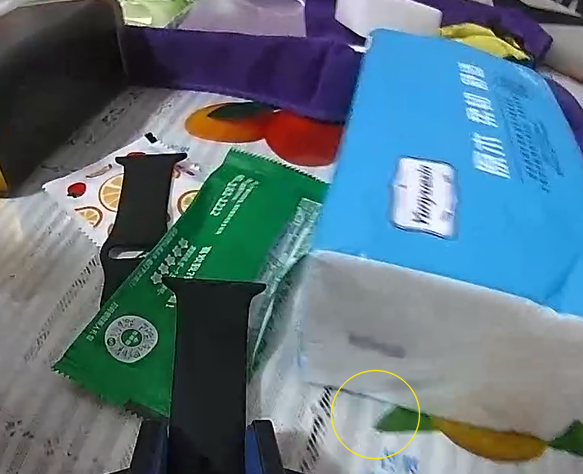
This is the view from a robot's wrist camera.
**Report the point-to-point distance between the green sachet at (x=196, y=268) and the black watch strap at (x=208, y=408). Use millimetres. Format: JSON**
{"answer_mm": 55}

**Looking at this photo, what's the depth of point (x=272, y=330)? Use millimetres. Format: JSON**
{"answer_mm": 151}

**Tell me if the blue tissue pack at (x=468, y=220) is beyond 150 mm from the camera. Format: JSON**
{"answer": false}

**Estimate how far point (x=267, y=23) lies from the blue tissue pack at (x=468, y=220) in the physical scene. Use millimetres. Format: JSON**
{"answer_mm": 263}

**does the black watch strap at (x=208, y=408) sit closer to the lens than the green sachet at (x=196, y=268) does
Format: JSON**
{"answer": true}

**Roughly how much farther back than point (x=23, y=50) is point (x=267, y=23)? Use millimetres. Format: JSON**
{"answer_mm": 135}

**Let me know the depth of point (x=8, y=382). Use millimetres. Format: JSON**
{"answer_mm": 129}

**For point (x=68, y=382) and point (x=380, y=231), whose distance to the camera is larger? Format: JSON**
{"answer": "point (x=68, y=382)"}

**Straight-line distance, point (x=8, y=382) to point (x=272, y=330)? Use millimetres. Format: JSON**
{"answer_mm": 89}

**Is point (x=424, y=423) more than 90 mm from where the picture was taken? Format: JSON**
{"answer": true}

